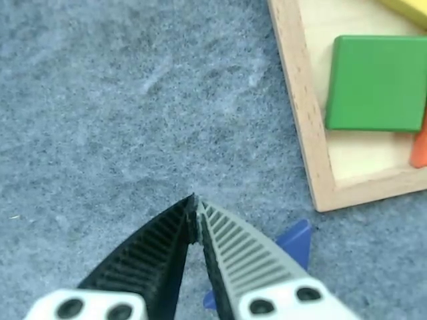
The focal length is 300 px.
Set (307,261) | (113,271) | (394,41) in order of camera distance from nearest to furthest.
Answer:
(113,271)
(394,41)
(307,261)

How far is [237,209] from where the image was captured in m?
0.140

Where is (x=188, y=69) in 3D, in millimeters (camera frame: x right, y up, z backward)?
(-11, 39, -128)

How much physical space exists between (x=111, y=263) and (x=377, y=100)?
110mm

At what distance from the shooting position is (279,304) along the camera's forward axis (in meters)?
0.069

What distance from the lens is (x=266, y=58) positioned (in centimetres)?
12.5

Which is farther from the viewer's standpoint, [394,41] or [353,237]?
[353,237]

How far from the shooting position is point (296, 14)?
0.373ft

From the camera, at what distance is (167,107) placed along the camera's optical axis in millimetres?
132

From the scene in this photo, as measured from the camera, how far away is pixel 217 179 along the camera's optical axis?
0.452 feet

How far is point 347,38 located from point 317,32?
0.012 metres

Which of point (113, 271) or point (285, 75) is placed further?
point (285, 75)

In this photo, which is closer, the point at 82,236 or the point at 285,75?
the point at 285,75

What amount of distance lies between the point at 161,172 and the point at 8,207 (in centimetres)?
7.9

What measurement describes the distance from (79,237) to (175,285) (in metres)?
0.076

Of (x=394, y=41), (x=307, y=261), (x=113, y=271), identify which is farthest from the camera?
(x=307, y=261)

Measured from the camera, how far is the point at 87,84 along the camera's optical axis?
0.436ft

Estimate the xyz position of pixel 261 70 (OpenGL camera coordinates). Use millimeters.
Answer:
(20, 38, -126)

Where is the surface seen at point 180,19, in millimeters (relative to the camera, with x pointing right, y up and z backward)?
(-14, 58, -124)

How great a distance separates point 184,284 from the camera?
0.151 m

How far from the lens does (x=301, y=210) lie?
138mm

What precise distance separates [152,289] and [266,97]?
87 millimetres

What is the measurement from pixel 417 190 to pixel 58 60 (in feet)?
0.532
